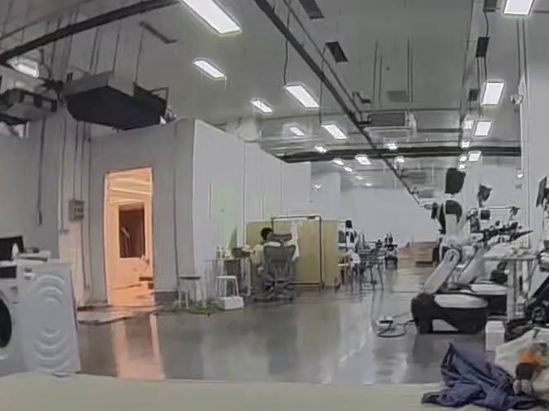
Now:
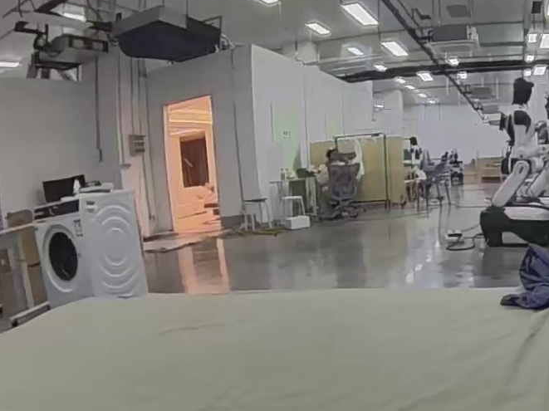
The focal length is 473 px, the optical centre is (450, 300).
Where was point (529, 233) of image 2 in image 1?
[459, 321]
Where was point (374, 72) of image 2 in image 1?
[313, 153]
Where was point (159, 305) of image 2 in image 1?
[94, 389]
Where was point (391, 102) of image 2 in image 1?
[329, 184]
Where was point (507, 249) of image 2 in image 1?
[437, 336]
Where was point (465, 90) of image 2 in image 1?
[401, 174]
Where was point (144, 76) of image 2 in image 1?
[89, 142]
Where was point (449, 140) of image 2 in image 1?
[384, 224]
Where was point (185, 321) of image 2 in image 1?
[120, 408]
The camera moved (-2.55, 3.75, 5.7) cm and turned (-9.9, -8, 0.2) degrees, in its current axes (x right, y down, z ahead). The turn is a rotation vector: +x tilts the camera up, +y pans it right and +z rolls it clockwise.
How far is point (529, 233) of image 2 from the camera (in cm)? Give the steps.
Same point in image 1: (459, 321)
Lens distortion: small
With the camera's turn undone = (459, 321) rotated by (9.9, 8, -0.2) degrees = (526, 238)
Disparity in y = 238 - 233 = 5 px, too small to triangulate
Estimated depth: about 425.2 cm
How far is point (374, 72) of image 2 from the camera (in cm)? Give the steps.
Same point in image 1: (313, 153)
Lens distortion: too large to triangulate
Estimated depth: about 711.0 cm
